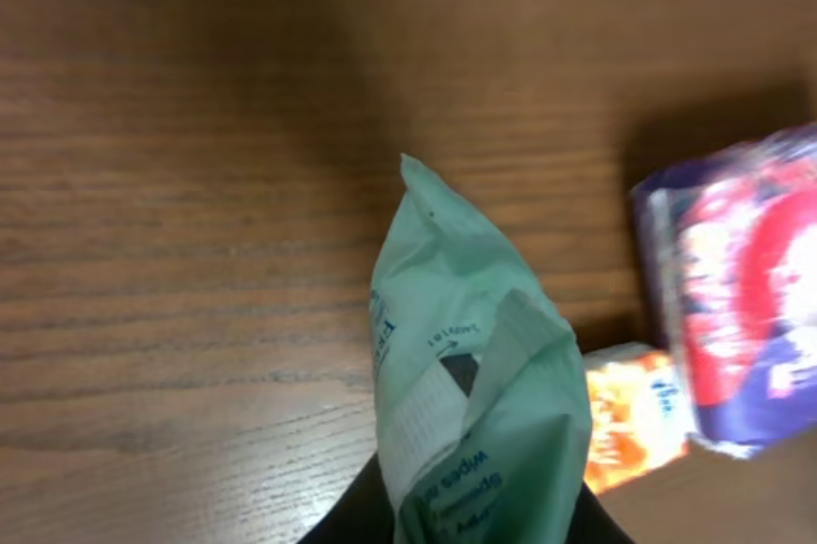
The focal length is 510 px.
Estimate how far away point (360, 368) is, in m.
0.203
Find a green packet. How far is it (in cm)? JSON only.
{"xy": [479, 371], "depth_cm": 6.7}
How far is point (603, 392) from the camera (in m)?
0.209
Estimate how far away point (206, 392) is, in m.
0.185
